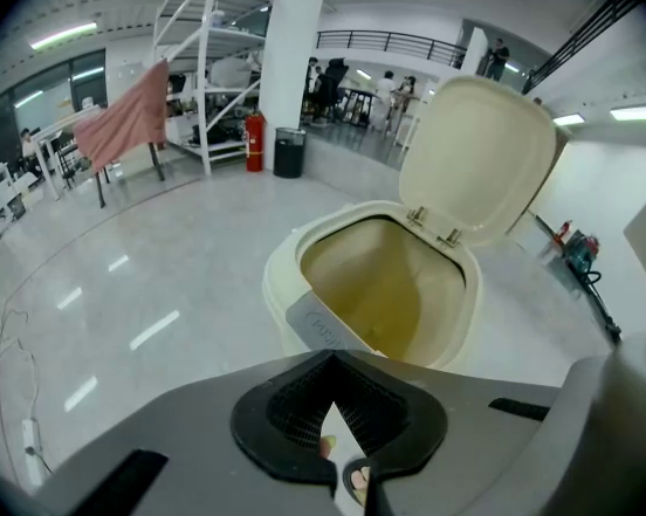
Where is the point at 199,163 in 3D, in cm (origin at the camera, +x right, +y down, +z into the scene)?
(-107.5, -83.2, 127.1)

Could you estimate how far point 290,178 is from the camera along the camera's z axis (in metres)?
1.247

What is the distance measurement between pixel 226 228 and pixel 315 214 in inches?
17.93

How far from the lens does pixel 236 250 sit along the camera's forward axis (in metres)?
0.671

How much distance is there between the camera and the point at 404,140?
5.945 feet

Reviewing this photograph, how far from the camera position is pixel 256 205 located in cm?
92.3

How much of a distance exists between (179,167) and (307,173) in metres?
1.102

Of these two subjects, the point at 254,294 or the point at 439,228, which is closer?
the point at 439,228

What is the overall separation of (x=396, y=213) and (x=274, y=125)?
51.04 inches

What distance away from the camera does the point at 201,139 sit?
95.2 cm

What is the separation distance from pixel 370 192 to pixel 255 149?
87.1 centimetres

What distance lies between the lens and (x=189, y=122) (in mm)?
1265

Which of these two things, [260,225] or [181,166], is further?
[181,166]

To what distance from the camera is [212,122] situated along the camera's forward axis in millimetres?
923

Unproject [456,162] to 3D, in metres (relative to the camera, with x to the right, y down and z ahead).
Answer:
(0.202, -0.149, 0.212)

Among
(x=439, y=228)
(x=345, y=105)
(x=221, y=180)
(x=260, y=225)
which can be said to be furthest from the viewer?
(x=345, y=105)

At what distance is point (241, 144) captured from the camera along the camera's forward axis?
1219mm
